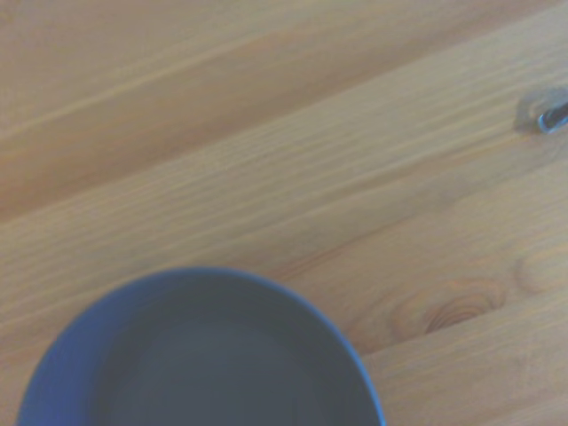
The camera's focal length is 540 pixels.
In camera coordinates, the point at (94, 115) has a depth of 24.2 centimetres.
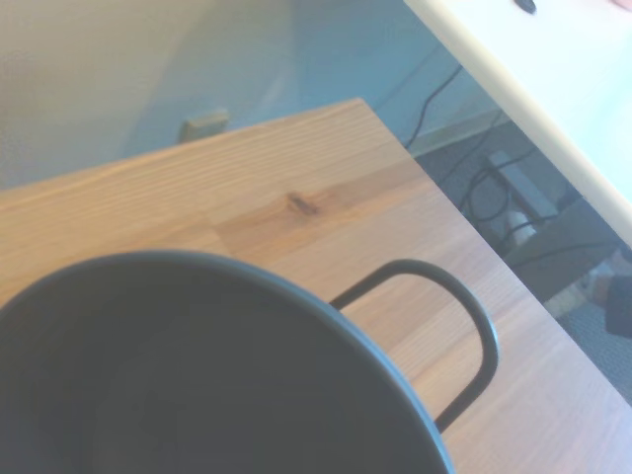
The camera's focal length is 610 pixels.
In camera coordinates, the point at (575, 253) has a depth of 66.2 centimetres.
